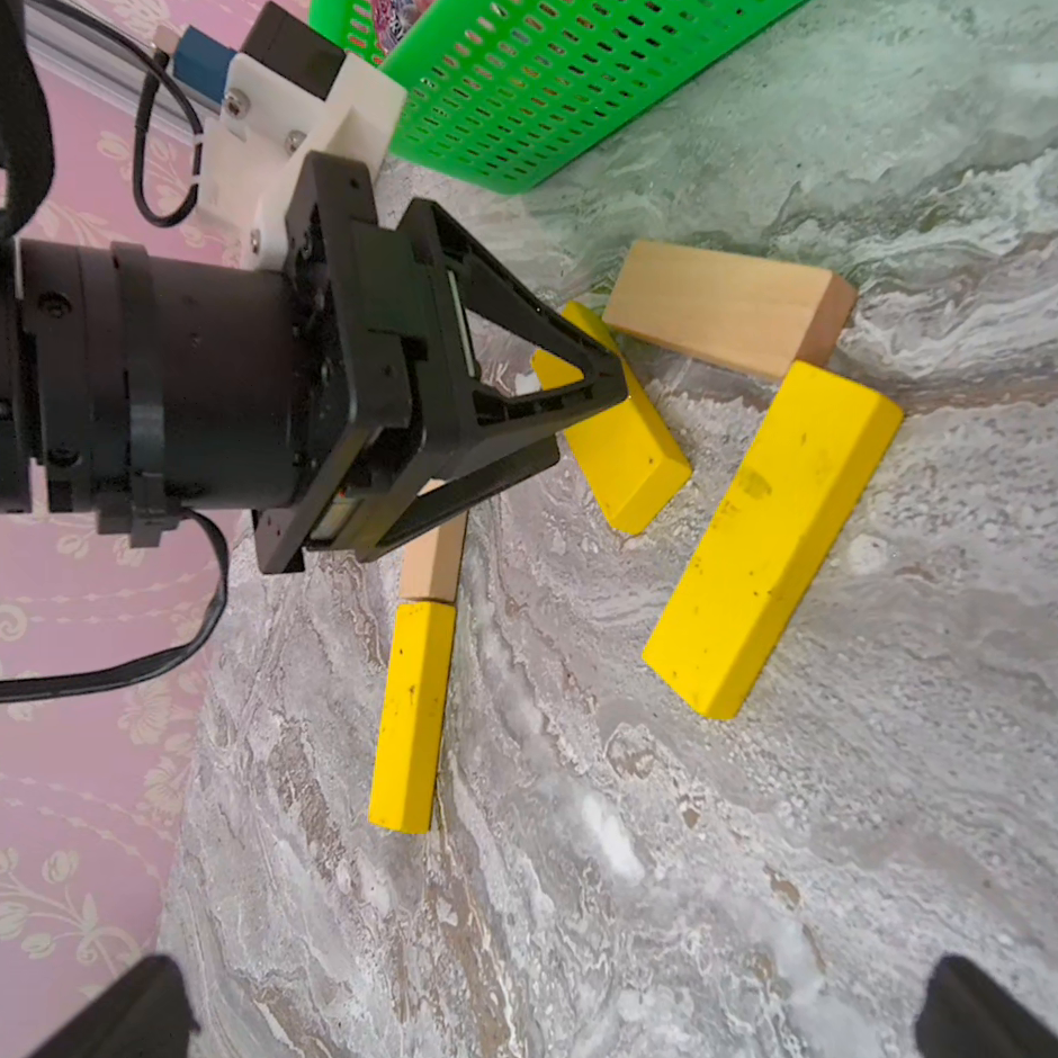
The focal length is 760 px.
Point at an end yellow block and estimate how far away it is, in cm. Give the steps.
Pixel: (825, 431)
Edges: (716, 512), (818, 570)
Size in the image = sqrt((818 - 716)**2 + (570 - 512)**2) = 117 px
Actual size ~ 3.1 cm
Depth = focal length * actual size / size in the image = 760 * 3.1 / 117 = 20.1 cm
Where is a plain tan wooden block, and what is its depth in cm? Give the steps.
Pixel: (750, 314)
Edges: (718, 363), (740, 256)
Size in the image = sqrt((740 - 718)**2 + (363 - 256)**2) = 109 px
Actual size ~ 3.1 cm
Depth = focal length * actual size / size in the image = 760 * 3.1 / 109 = 21.6 cm
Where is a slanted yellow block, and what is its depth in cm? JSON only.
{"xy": [404, 773], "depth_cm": 31.7}
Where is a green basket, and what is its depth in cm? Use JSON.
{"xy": [592, 5], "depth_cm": 24.0}
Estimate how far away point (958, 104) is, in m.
0.200
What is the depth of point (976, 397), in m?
0.181
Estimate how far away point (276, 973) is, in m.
0.405
